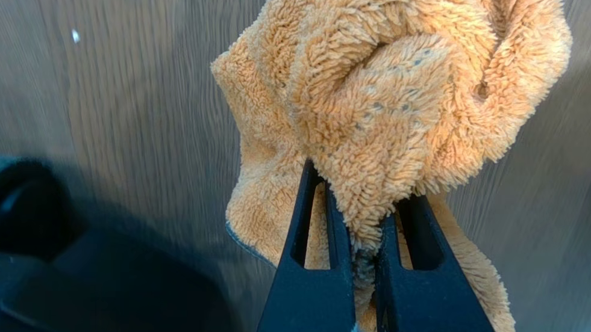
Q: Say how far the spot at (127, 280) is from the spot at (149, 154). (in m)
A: Close to 0.140 metres.
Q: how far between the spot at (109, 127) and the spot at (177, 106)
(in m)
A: About 0.084 metres.
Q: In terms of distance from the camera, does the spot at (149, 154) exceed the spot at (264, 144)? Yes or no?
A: Yes.
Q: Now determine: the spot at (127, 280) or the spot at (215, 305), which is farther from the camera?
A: The spot at (215, 305) sits farther back.
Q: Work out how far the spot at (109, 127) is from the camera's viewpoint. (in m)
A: 0.440 metres, roughly.
